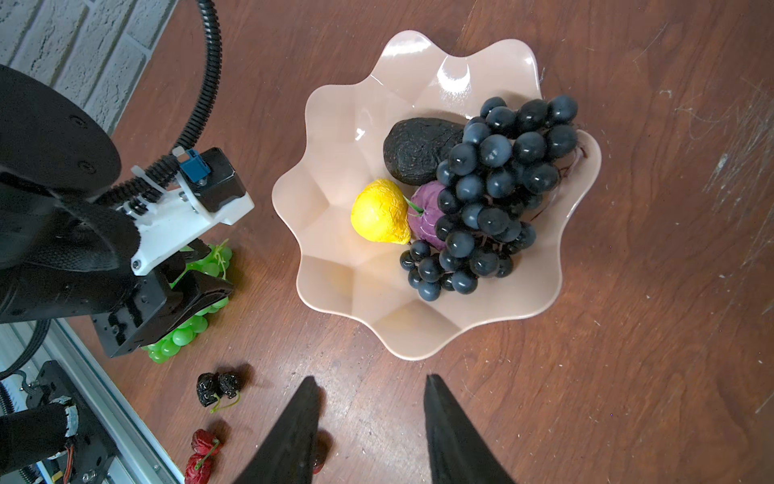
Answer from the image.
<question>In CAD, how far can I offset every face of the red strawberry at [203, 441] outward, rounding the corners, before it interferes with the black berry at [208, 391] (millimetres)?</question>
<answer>23 mm</answer>
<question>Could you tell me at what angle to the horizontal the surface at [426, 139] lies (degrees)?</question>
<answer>10°</answer>
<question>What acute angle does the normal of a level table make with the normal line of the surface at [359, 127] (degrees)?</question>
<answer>48°</answer>
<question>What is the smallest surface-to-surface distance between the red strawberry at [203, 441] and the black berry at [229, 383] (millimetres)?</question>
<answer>44 mm</answer>
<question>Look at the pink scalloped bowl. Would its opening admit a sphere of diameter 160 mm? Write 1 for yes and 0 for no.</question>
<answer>1</answer>
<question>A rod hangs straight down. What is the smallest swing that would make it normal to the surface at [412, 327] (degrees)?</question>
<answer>49°</answer>
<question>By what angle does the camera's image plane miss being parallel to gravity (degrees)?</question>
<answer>72°</answer>
